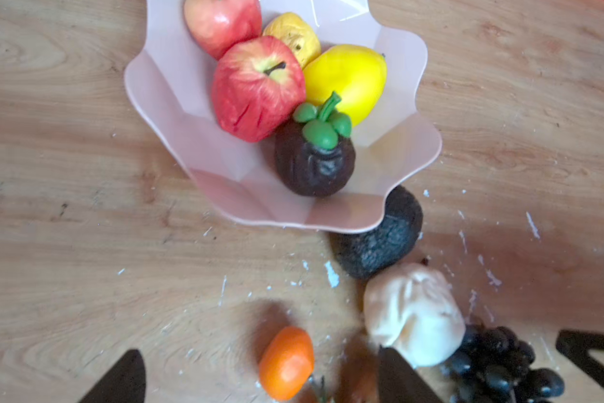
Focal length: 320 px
Trimming the picture strip by strip from its bottom, does the small yellow fruit seen at x=288, y=28 survive longer than the red apple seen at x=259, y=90?
(A) no
(B) yes
B
When handing tools across in bottom-to-top image order, which of the small yellow fruit seen at x=288, y=28 or the red apple passes over last?
(A) the small yellow fruit
(B) the red apple
A
